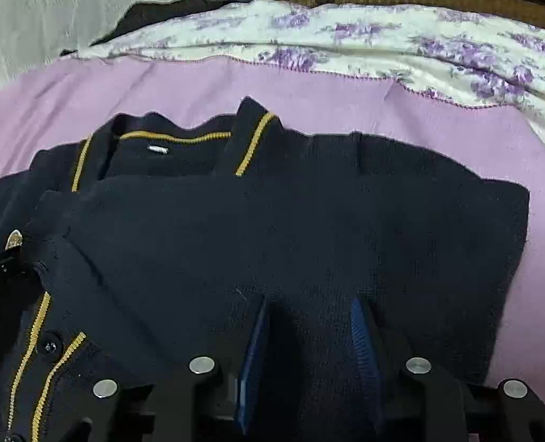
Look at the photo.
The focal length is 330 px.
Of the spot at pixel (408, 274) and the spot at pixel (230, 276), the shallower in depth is the spot at pixel (408, 274).
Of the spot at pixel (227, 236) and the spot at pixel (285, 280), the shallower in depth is the spot at pixel (285, 280).
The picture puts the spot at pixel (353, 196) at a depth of 5.5 inches.
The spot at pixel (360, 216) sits 5.2 inches from the camera.
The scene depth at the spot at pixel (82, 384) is 4.4 inches.
